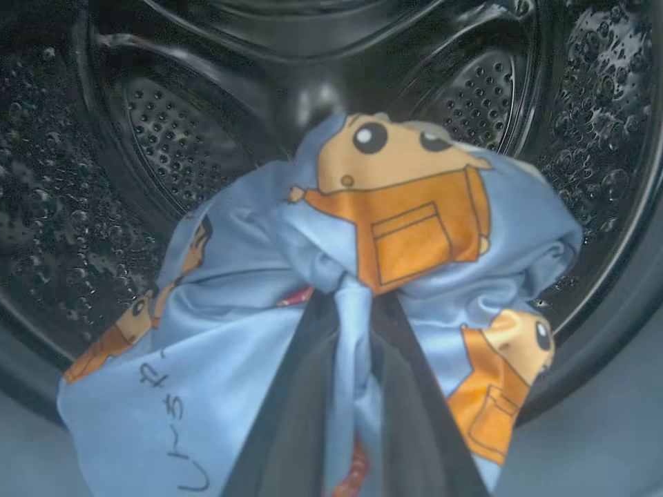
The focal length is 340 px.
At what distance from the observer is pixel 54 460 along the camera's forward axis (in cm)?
17.6

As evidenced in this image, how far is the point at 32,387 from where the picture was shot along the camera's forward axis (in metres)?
0.191

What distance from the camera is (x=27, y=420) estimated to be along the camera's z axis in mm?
180

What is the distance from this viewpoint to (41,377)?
198 mm

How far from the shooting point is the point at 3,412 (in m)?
0.172

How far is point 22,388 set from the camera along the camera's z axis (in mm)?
187
